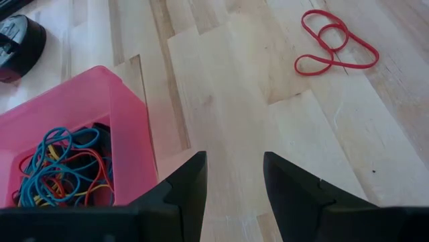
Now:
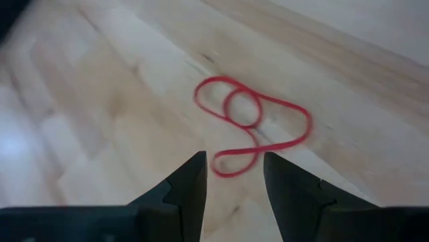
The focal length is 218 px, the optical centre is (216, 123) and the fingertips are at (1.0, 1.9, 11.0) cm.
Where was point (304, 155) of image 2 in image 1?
[360, 80]
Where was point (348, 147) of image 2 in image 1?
[393, 83]
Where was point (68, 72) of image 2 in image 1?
out of view
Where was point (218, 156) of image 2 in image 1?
[302, 57]
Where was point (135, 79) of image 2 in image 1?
out of view
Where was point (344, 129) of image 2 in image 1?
[397, 72]
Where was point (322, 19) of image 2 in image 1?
out of view
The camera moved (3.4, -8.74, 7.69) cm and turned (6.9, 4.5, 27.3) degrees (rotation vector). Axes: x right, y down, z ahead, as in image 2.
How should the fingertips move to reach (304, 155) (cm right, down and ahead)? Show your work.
In image 1: (360, 80)
Lens distortion: small
Without the rotation = (360, 80) rotated by (-6.9, -4.5, -27.3) degrees = (306, 54)
Shift in y = 54 − 155 = -101 px
Pixels from centre = 54 − 123 = -69 px
Depth = (focal length × move down − pixels from centre × move ahead) ÷ shift = (218 × (-8.74) − (-69) × 7.69) ÷ (-101) = (-1905.32 − (-530.61)) ÷ (-101) = -1374.71 ÷ (-101) = 13.6 cm
Right of the camera = (x − centre x) × depth ÷ focal length = (304 − 216) × 13.6 ÷ 218 = 5.5 cm
Down from the camera = (y − centre y) × depth ÷ focal length = (155 − 123) × 13.6 ÷ 218 = 2.0 cm
Offset = (right, down, depth) − fingertips = (5.5, 2.0, 13.6) − (1.0, 1.9, 11.0) = (4.5, 0.1, 2.6) cm
Would closing now pinch that exact spot? no
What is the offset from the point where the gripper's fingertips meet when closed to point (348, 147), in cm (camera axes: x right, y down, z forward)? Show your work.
In image 1: (393, 83)
Lens distortion: small
Without the rotation = (393, 83) rotated by (-6.9, -4.5, -27.3) degrees = (333, 44)
Shift in y = 44 − 147 = -103 px
Pixels from centre = 44 − 123 = -79 px
Depth = (focal length × move down − pixels from centre × move ahead) ÷ shift = (218 × (-8.74) − (-79) × 7.69) ÷ (-103) = (-1905.32 − (-607.51)) ÷ (-103) = -1297.81 ÷ (-103) = 12.6 cm
Right of the camera = (x − centre x) × depth ÷ focal length = (348 − 216) × 12.6 ÷ 218 = 7.6 cm
Down from the camera = (y − centre y) × depth ÷ focal length = (147 − 123) × 12.6 ÷ 218 = 1.4 cm
Offset = (right, down, depth) − fingertips = (7.6, 1.4, 12.6) − (1.0, 1.9, 11.0) = (6.6, -0.5, 1.6) cm
Would closing now pinch that exact spot? no
